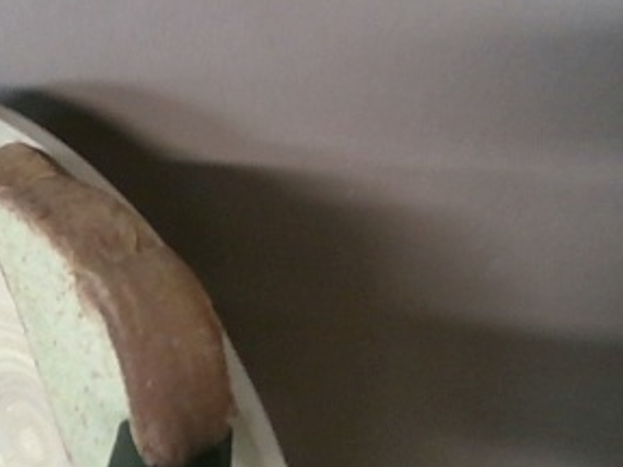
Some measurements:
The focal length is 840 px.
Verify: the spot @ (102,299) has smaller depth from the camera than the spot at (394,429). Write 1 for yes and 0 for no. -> 1
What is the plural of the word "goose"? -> Geese
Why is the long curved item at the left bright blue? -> It isn't blue; it's brown.
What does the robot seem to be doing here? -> It seems to be picking up or putting down a piece of food.
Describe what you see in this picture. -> A long, curved brown item lies on a pale, round-edged dish at the left, with dark gripper tips at the bottom and shadows across a plain greyish-brown surface.
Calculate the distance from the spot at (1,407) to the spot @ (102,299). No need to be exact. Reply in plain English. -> The Euclidean distance from the spot at (1,407) to the spot @ (102,299) measures 219 millimeters.
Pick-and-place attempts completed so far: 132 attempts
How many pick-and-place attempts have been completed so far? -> So far, 132 attempts have been completed.
